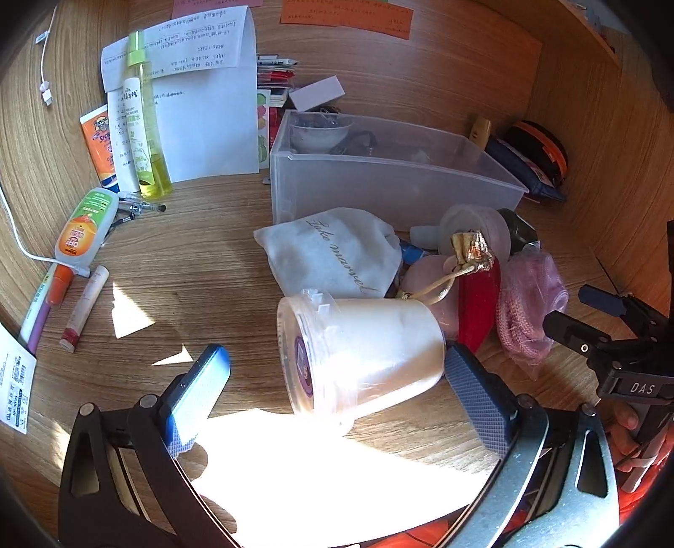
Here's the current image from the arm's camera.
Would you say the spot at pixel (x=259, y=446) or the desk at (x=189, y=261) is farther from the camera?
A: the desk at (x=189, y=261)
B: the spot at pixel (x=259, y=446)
A: the desk at (x=189, y=261)

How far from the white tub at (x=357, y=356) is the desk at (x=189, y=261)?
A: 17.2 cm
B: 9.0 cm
A: 17.2 cm

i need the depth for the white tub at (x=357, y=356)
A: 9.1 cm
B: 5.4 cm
A: 9.1 cm

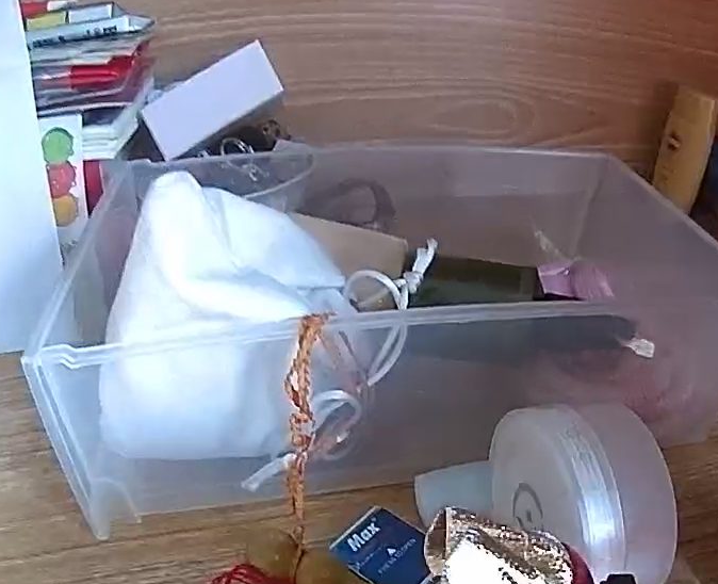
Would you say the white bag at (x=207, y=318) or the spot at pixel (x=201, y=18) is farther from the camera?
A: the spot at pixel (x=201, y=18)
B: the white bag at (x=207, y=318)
A: the spot at pixel (x=201, y=18)

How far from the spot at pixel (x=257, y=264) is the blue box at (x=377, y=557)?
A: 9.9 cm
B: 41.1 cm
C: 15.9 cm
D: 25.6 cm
A: 9.9 cm

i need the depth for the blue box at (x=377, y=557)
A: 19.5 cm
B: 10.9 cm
A: 19.5 cm

